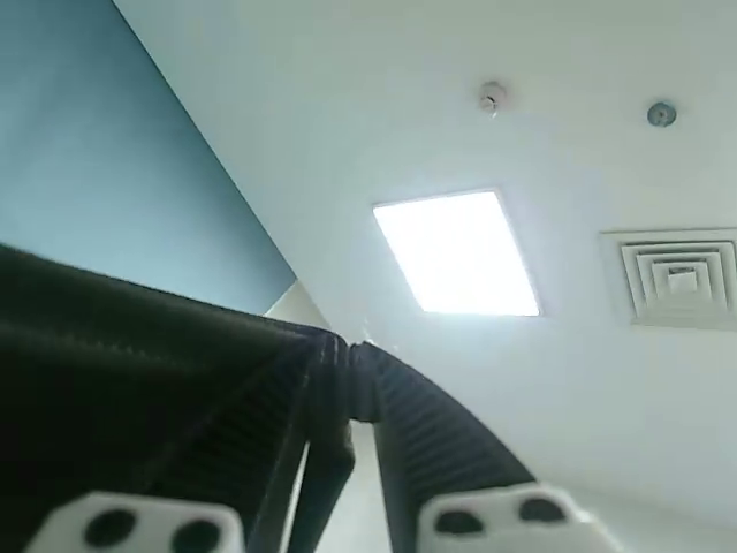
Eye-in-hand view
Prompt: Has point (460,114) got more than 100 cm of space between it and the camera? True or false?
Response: false

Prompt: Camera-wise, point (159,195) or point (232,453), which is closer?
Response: point (232,453)

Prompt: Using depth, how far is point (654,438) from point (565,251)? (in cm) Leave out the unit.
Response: 45.1

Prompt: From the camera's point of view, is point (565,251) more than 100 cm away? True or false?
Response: false

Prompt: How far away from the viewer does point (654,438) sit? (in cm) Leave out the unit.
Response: 95.6

